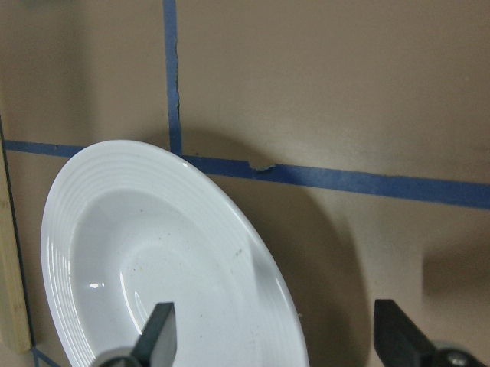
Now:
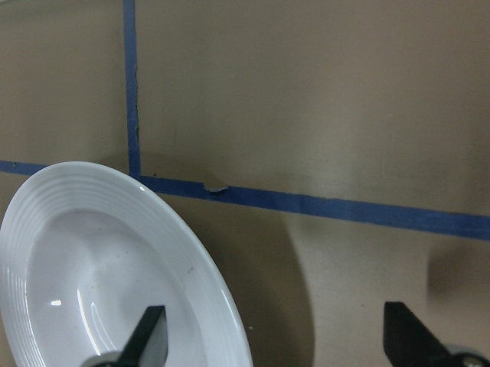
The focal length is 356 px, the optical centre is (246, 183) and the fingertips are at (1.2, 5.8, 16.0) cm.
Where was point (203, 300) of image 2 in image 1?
[251, 284]
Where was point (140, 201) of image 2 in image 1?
[184, 181]
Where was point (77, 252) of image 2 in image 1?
[119, 234]
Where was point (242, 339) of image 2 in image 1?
[295, 326]
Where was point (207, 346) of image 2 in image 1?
[255, 332]
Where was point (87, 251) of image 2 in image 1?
[129, 232]
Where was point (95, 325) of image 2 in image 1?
[137, 307]
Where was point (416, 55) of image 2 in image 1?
out of view
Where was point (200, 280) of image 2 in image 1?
[249, 264]
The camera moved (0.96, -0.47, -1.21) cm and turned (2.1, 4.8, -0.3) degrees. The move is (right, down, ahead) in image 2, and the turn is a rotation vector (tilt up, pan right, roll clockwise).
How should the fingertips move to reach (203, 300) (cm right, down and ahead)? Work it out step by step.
Same point in image 1: (251, 284)
Lens distortion: small
Corrected for the turn = (251, 284) rotated by (-2.1, -4.8, 0.3) degrees = (220, 298)
Shift in x = 220 - 203 = 17 px
Pixels from centre = 220 - 246 = -26 px
Depth = (focal length * move right - pixels from centre * move ahead) / shift = (356 * 0.96 - (-26) * (-1.21)) / 17 = (341.76 - 31.46) / 17 = 310.3 / 17 = 18.3 cm
Right of the camera = (x - centre x) * depth / focal length = (203 - 246) * 18.3 / 356 = -2.2 cm
Down from the camera = (y - centre y) * depth / focal length = (300 - 183) * 18.3 / 356 = 6.0 cm
From the fingertips = (right, down, depth) - fingertips = (-2.2, 6.0, 18.3) - (1.2, 5.8, 16.0) = (-3.4, 0.2, 2.3) cm
Would closing now pinch that exact spot? no
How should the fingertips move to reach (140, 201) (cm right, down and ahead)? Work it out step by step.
Same point in image 1: (184, 181)
Lens distortion: small
Corrected for the turn = (184, 181) rotated by (-2.1, -4.8, 0.3) degrees = (153, 194)
Shift in x = 153 - 140 = 13 px
Pixels from centre = 153 - 246 = -93 px
Depth = (focal length * move right - pixels from centre * move ahead) / shift = (356 * 0.96 - (-93) * (-1.21)) / 13 = (341.76 - 112.53) / 13 = 229.23 / 13 = 17.6 cm
Right of the camera = (x - centre x) * depth / focal length = (140 - 246) * 17.6 / 356 = -5.2 cm
Down from the camera = (y - centre y) * depth / focal length = (201 - 183) * 17.6 / 356 = 0.9 cm
From the fingertips = (right, down, depth) - fingertips = (-5.2, 0.9, 17.6) - (1.2, 5.8, 16.0) = (-6.4, -4.9, 1.6) cm
Would closing now pinch that exact spot? no
